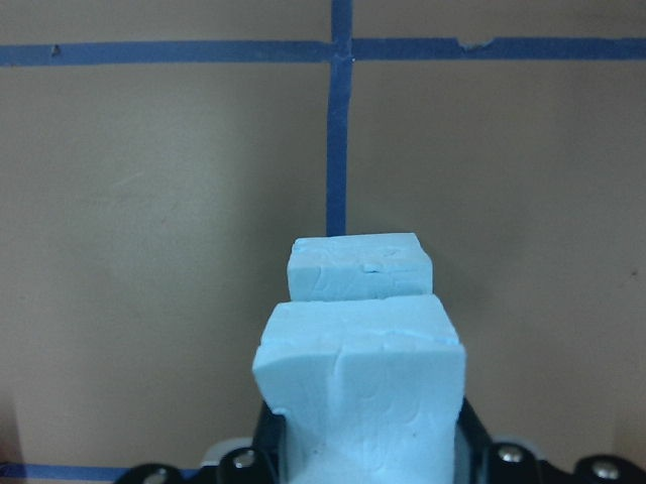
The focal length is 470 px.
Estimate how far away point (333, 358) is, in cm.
13.1
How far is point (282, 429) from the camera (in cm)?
12.8
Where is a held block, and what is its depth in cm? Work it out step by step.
Pixel: (359, 387)
Opposite edges: (260, 389), (462, 389)
Apparent size = 462 − 260 = 202 px
Physical size ≈ 5.6 cm
Distance = focal length × physical size / apparent size = 470 × 5.6 / 202 = 13.0 cm
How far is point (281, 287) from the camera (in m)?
0.25
